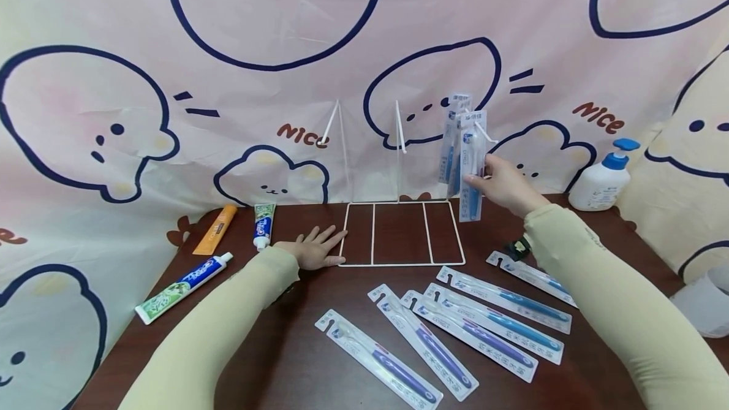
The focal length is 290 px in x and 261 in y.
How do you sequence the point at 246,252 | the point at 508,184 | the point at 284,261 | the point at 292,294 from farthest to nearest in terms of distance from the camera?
the point at 246,252, the point at 292,294, the point at 284,261, the point at 508,184

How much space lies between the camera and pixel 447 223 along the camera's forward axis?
0.654m

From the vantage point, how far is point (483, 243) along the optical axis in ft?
1.969

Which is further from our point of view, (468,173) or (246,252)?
(246,252)

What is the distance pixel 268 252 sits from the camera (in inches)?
18.57

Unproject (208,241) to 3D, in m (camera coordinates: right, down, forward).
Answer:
(-0.339, 0.088, 0.656)

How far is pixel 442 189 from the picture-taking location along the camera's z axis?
0.710 m

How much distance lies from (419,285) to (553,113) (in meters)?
0.484

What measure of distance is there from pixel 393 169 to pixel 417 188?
9.3 centimetres

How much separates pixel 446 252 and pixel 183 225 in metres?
0.589

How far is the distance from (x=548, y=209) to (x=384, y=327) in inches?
12.79

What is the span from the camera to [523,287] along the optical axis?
20.16 inches

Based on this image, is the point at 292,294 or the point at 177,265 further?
the point at 177,265

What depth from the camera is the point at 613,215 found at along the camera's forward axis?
640mm

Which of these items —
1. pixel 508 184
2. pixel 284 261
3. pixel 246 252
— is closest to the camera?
pixel 508 184

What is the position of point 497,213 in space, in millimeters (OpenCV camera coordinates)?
(311, 23, 669)

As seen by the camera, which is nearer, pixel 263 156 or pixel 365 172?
pixel 263 156

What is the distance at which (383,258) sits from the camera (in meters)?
0.596

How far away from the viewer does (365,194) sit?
737 millimetres

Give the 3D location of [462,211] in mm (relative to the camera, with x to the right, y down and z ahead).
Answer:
(184, 14, 539)

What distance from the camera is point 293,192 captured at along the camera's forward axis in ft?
2.358

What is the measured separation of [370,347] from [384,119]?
0.461 meters

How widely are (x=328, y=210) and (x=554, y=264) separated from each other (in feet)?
1.680
